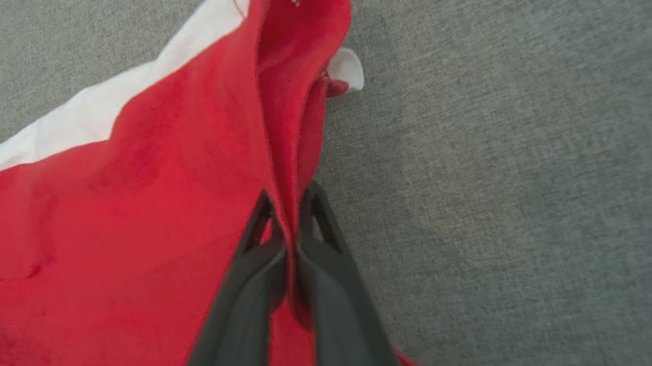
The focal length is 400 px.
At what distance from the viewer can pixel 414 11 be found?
5.54 inches

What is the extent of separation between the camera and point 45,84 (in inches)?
7.62

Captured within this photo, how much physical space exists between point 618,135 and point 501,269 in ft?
0.171

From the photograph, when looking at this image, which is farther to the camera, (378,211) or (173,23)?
(173,23)

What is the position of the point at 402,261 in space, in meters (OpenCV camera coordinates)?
(0.026, 0.027, 0.142)

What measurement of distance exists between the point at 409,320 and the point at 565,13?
11.1 centimetres

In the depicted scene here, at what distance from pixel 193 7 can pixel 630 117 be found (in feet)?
0.538

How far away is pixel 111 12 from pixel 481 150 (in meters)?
0.180

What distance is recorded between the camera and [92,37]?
0.604 feet

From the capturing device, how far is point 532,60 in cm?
13.1

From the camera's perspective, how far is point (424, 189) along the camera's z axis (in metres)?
0.139

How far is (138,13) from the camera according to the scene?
0.576ft

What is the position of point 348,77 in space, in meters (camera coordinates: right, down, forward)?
(0.008, -0.038, 0.142)

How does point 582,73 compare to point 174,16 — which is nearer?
point 582,73

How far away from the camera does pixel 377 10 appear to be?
144mm

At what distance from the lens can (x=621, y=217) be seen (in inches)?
4.93

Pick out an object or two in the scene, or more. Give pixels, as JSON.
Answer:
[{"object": "garment", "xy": [84, 233]}]
